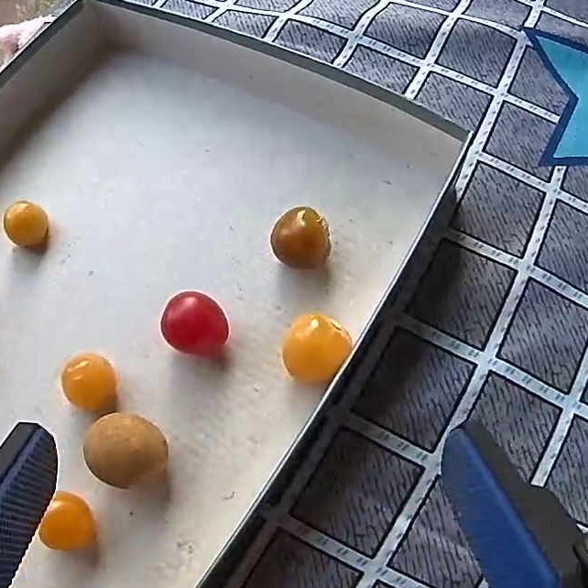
Question: Someone wants to drag the dark tomato @ (300, 235) to the tan longan. Do they drag it right or left in the picture?
Answer: Left

Question: If the white tray @ (361, 274) stays put, which way does the tan longan go to reach it, right or left?
Answer: Right

Question: Looking at the gripper camera image, is the dark tomato @ (300, 235) wider than 1.1 centimetres? Yes or no?
Answer: Yes

Question: Ignoring left and right, is the tan longan up or down from the dark tomato @ (300, 235) in the picture?
Answer: Down

Question: Image-space vertical direction needed to move the white tray @ (361, 274) onto the tan longan: up or down?
Answer: Down

